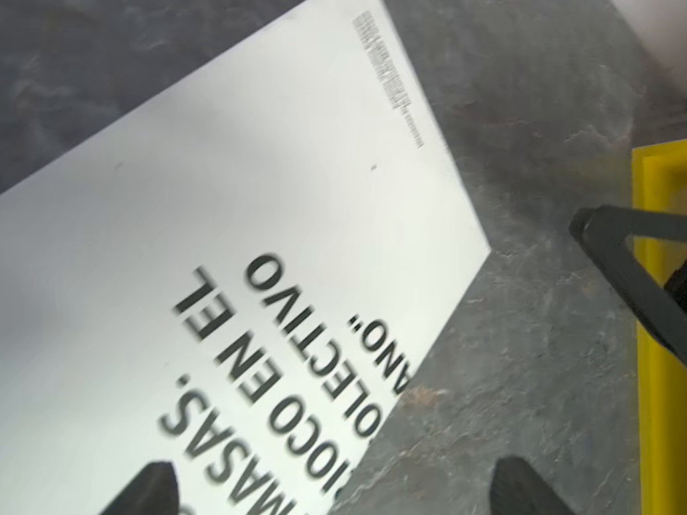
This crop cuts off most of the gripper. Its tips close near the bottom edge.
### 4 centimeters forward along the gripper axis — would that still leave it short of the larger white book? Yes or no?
yes

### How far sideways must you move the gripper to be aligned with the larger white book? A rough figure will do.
Just about 5 centimeters to the left.

